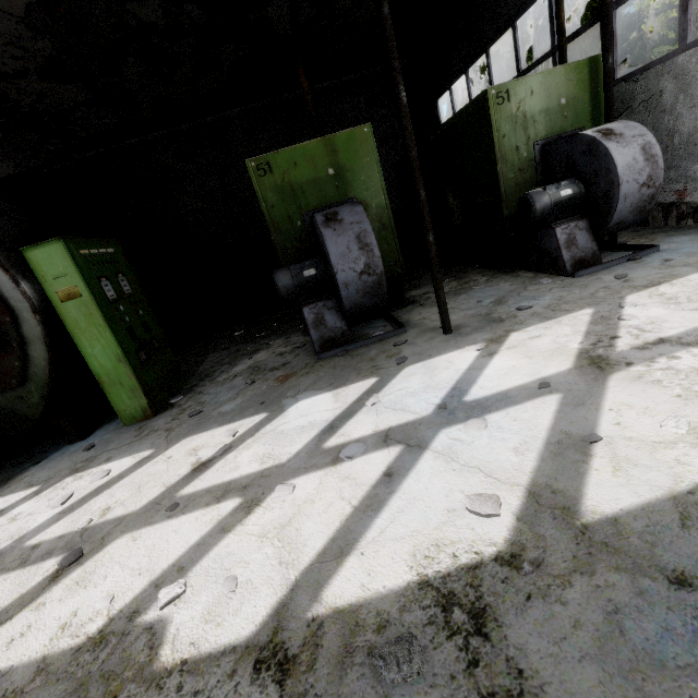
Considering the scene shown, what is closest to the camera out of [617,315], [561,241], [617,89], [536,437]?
[536,437]

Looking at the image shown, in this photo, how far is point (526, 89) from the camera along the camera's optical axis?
5555 mm

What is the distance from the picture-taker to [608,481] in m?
1.92

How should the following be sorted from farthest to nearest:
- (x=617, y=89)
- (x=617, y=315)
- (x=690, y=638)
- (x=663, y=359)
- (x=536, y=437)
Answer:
(x=617, y=89) > (x=617, y=315) > (x=663, y=359) > (x=536, y=437) > (x=690, y=638)

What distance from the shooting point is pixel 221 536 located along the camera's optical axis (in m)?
2.37

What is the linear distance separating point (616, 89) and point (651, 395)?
7.21 m

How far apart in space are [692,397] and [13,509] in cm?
595

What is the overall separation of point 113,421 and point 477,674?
5.49 meters

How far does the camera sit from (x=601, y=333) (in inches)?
136

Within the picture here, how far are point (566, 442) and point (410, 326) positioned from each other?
10.5 ft

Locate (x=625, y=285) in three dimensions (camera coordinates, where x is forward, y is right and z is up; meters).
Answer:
(4.39, 3.48, 0.80)

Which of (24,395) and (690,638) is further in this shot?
(24,395)

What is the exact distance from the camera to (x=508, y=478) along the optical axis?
2131mm

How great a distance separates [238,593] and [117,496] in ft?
6.51

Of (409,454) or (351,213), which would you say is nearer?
(409,454)

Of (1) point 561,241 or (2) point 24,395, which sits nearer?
(2) point 24,395

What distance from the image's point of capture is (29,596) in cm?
236

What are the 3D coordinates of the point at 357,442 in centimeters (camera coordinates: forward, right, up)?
(292, 7, -78)

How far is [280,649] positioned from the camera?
63.0 inches

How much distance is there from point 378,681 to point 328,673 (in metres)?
0.22

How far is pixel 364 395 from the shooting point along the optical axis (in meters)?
3.66

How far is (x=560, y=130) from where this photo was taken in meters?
5.80

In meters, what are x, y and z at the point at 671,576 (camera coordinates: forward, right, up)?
(1.43, 1.32, -0.93)
